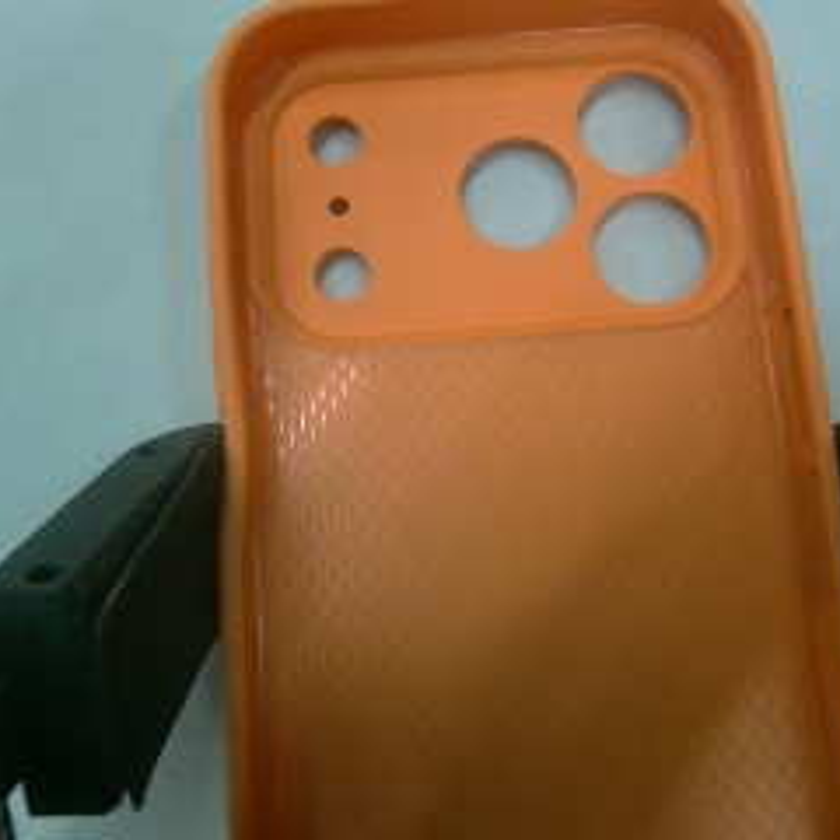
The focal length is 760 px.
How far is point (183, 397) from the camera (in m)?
0.107
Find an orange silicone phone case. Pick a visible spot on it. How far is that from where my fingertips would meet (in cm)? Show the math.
Where the fingertips would meet: pixel (517, 471), depth ≈ 11.4 cm
Orange silicone phone case: pixel (547, 652), depth ≈ 8.7 cm
Ahead = object depth - fingertip depth = 8.7 - 11.4 = -2.7 cm
Right of the fingertips ≈ 0.1 cm
Down from the fingertips ≈ 1.9 cm
Straight-line distance = sqrt(ahead^2 + right^2 + down^2) = sqrt((-2.7)^2 + 0.1^2 + 1.9^2) = 3.3 cm
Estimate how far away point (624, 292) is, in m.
0.098
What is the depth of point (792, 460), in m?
0.090
